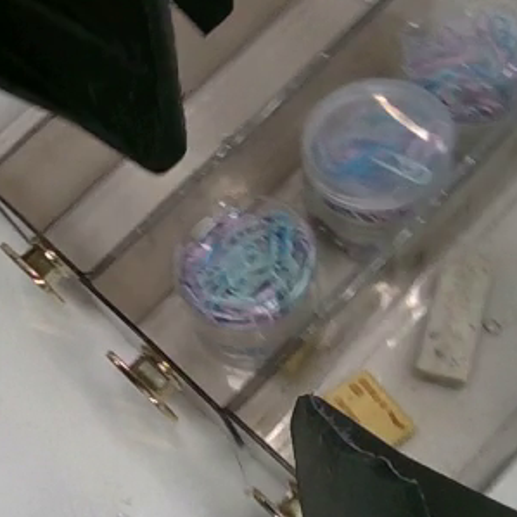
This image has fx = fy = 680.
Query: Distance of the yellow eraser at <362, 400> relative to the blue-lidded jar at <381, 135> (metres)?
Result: about 0.108 metres
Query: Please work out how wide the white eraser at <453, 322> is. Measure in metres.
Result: about 0.021 metres
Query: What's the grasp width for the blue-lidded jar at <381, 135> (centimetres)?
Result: about 6.6 centimetres
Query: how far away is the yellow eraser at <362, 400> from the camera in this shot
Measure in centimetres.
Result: about 27.6 centimetres
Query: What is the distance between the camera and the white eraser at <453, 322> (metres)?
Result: about 0.280 metres
